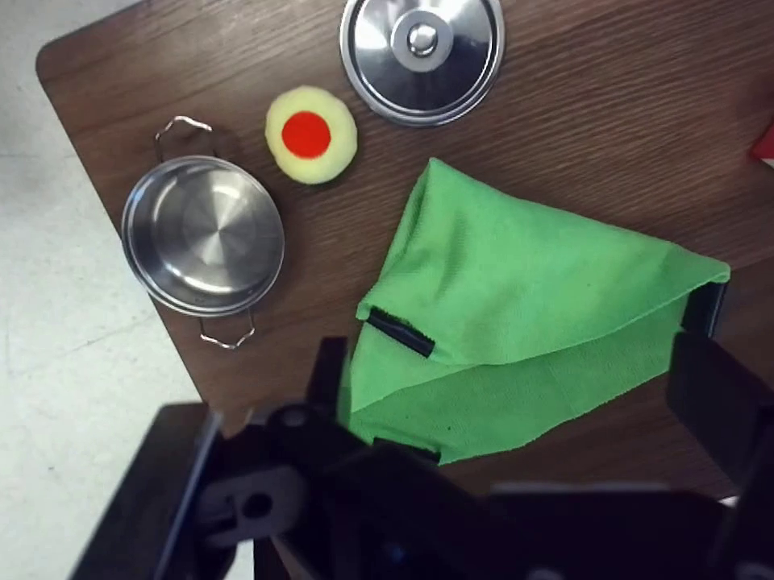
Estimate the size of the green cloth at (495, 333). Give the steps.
Real span ≈ 19.0 cm
Opposite edges: (370, 289), (640, 385)
Span in pixels = sqrt((640 - 370)^2 + (385 - 289)^2) = 287 px
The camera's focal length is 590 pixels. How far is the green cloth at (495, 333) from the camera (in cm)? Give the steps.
Depth = focal length * real span / span in pixels = 590 * 19.0 / 287 = 39.1 cm
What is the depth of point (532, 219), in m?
0.34
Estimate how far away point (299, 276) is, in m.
0.39
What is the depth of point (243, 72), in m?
0.36
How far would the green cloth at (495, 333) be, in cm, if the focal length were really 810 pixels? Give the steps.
Depth = focal length * real span / span in pixels = 810 * 19.0 / 287 = 53.6 cm
